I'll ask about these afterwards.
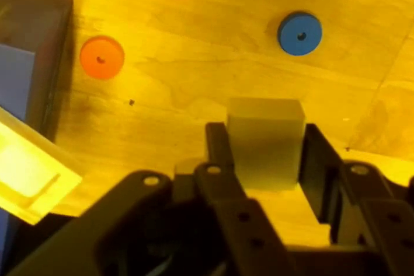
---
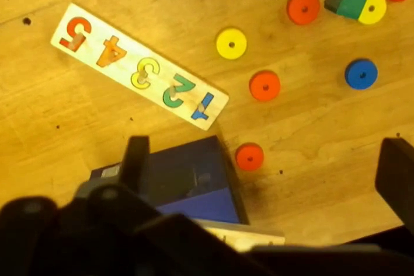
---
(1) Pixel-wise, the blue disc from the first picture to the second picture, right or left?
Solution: right
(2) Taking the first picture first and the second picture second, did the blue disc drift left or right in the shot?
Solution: right
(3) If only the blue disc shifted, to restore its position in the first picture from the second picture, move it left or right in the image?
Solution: left
